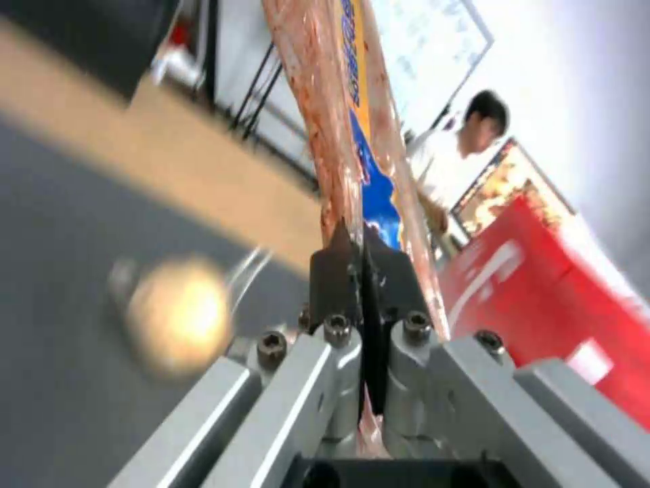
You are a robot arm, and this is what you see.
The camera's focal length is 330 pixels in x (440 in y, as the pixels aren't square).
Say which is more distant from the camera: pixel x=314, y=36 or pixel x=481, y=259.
Pixel x=481, y=259
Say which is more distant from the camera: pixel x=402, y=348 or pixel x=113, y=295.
Pixel x=113, y=295
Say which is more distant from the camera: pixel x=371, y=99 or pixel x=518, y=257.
Pixel x=518, y=257
